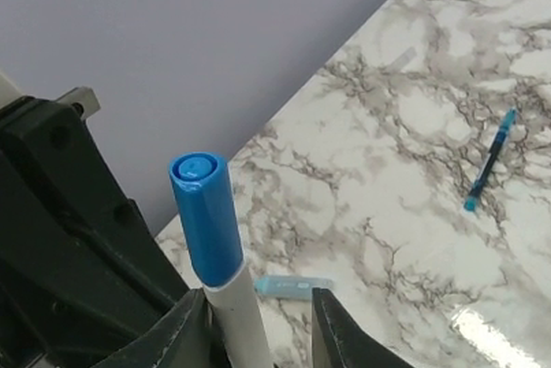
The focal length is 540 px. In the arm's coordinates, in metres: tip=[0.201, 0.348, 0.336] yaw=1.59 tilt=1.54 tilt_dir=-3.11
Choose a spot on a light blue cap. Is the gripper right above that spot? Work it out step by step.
Light blue cap: pixel (198, 174)
Going straight down, the gripper lands at: (260, 302)
Error right in the picture ≈ 0.016 m (measured in the arm's xy plane; from this camera angle, the point appears left of the landing spot)
Error up in the picture ≈ 0.002 m
Picture right, in the arm's axes = (cos(yaw), sin(yaw)) = (cos(1.59), sin(1.59)) = (-0.019, 1.000)
Picture up, in the arm's axes = (-sin(yaw), cos(yaw)) = (-1.000, -0.019)
Move = error right × picture right + error up × picture up = 0.016 × (-0.019, 1.000) + 0.002 × (-1.000, -0.019) = (-0.002, 0.016) m
Target = tip + move = (0.201, 0.348) + (-0.002, 0.016) = (0.199, 0.364) m
Distance to move = √((-0.002)² + 0.016²) = 0.016 m
Lined up (within 0.02 m)? 0.016 < 0.02, so yes
